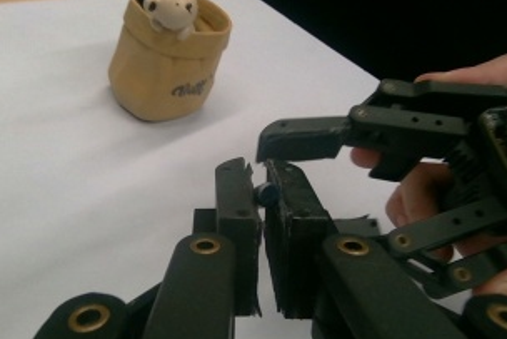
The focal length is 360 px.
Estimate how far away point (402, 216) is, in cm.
20.6
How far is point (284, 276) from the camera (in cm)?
8.6
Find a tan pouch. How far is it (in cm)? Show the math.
Position in the image: (162, 65)
Edges: (120, 42), (214, 69)
Size in pixels = sqrt((214 - 120)^2 + (69 - 42)^2) = 98 px
Real size: about 7.2 cm
Depth = focal length * real size / size in pixels = 360 * 7.2 / 98 = 26.4 cm
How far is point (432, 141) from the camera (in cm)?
15.8
